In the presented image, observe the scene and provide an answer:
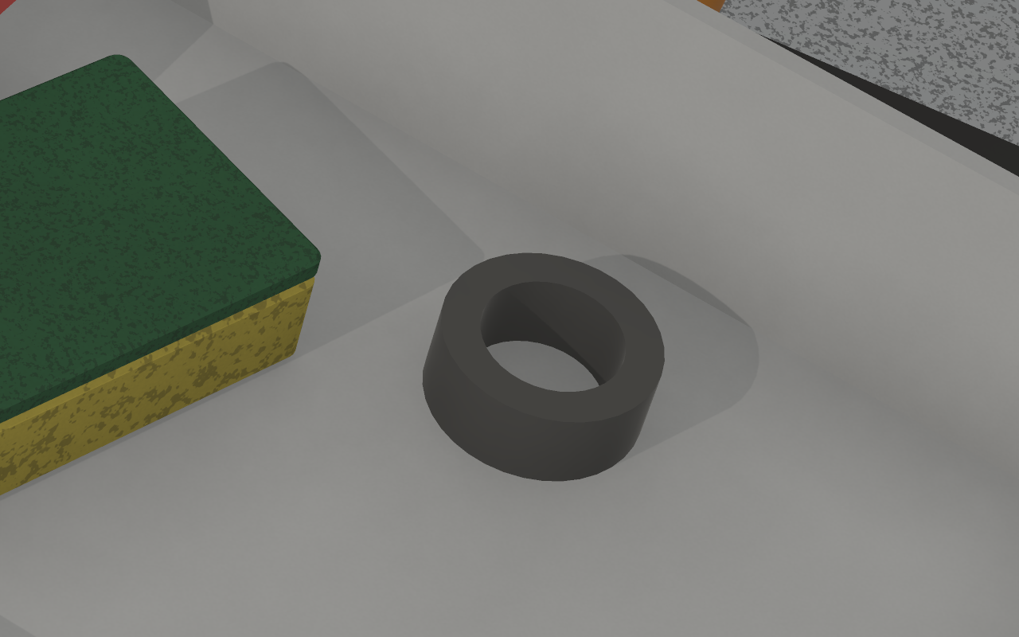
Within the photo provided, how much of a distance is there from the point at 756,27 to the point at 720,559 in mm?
1260

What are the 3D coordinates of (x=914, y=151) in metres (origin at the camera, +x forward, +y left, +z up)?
(0.863, -0.086, 0.035)

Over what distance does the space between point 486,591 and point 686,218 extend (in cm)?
10.9

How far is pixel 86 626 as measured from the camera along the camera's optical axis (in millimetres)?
813

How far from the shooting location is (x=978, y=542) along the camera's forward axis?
34.84 inches

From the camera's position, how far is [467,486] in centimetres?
86.2

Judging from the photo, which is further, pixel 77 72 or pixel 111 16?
pixel 111 16

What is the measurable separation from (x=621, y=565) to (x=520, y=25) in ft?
0.410

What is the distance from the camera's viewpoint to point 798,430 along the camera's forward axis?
0.896m

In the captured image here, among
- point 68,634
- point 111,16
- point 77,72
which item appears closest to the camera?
point 68,634

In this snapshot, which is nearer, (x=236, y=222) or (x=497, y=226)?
(x=236, y=222)

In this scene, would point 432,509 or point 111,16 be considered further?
point 111,16

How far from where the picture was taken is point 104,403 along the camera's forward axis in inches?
32.79

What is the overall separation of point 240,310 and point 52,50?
0.111 meters

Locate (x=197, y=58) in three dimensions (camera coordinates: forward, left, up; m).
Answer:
(0.935, 0.072, 0.059)

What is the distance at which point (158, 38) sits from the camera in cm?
93.6

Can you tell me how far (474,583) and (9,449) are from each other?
0.101 m

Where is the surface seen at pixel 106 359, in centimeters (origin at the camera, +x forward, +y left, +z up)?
(82.2, 8.1, -0.8)

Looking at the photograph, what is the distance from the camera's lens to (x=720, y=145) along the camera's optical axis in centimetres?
88.9

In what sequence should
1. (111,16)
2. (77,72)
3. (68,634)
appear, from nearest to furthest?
1. (68,634)
2. (77,72)
3. (111,16)

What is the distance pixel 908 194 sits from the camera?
2.856 ft

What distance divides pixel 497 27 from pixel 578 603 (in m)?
0.136

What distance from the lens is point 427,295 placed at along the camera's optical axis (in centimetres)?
89.9
